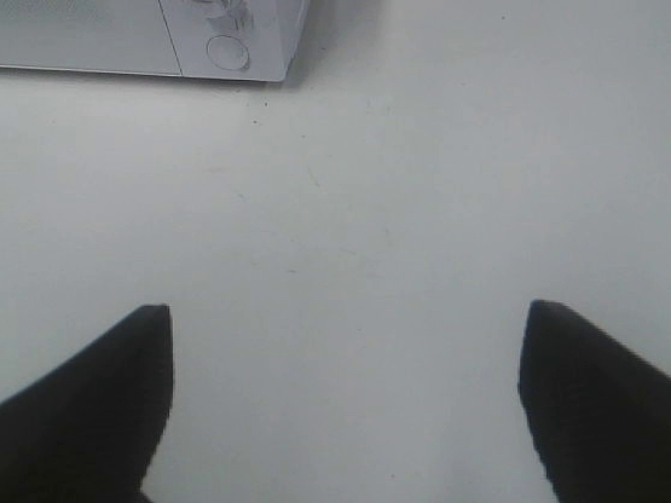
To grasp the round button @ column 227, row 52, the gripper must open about 3.4 centimetres.
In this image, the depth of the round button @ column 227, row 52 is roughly 50.8 centimetres.
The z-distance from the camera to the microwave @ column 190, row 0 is 45.3 centimetres.
